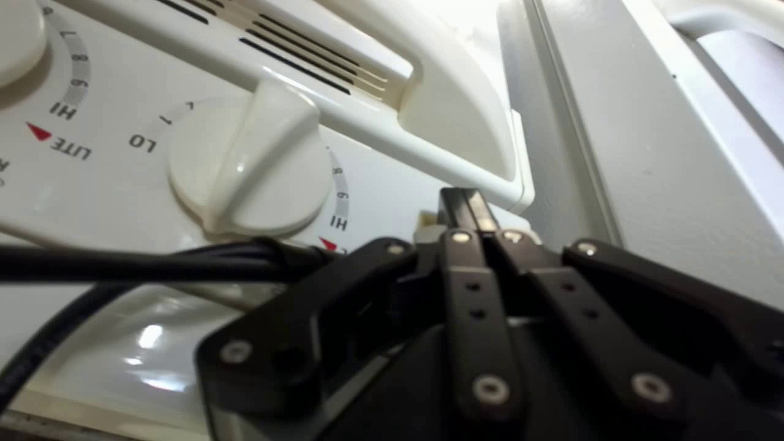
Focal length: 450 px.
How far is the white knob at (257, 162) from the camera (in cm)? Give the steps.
Physical span ≈ 5.1 cm
Opposite edges: (177, 194), (320, 138)
Span in pixels = √((320 - 177)² + (194 - 138)²) = 154 px
Depth = focal length · physical span / span in pixels = 450 · 5.1 / 154 = 14.9 cm
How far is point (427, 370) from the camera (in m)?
0.081
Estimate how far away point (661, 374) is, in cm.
7.2
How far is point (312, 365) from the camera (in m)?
0.080
